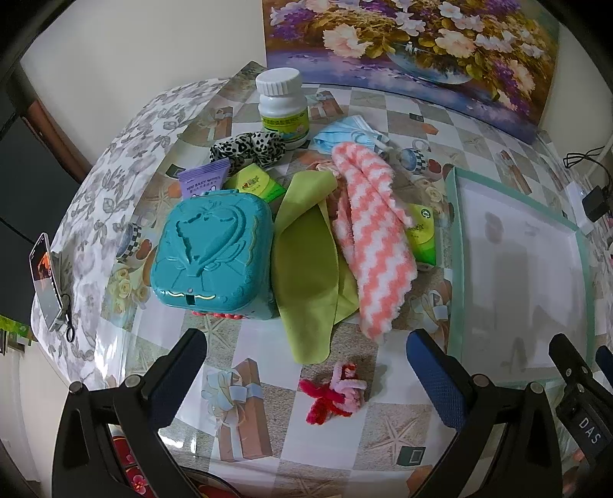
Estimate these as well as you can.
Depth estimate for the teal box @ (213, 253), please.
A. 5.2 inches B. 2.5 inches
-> A
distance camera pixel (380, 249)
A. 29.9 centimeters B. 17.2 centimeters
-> B
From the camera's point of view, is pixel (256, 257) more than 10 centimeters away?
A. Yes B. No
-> A
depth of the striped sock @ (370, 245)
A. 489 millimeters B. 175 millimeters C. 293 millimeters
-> B
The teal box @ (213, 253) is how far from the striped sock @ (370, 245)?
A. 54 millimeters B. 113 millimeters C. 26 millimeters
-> B
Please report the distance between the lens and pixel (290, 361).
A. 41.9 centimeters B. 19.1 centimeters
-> B
